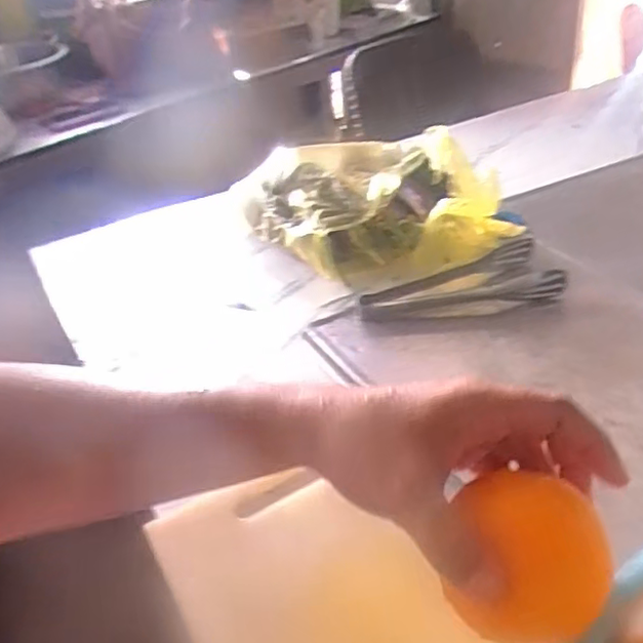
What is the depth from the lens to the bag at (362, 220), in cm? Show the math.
Edge pixels: (246, 224), (500, 189)
Physical size parallel to the image plane ≈ 32.5 cm
Apparent size = sqrt((500 - 246)^2 + (224 - 189)^2) = 256 px
Focal length ≈ 650 px
Distance = focal length * physical size / apparent size = 650 * 32.5 / 256 = 82.5 cm
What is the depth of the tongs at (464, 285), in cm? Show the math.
Edge pixels: (360, 316), (533, 250)
Physical size parallel to the image plane ≈ 20.7 cm
Apparent size = sqrt((533 - 360)^2 + (316 - 250)^2) = 185 px
Distance = focal length * physical size / apparent size = 650 * 20.7 / 185 = 72.7 cm
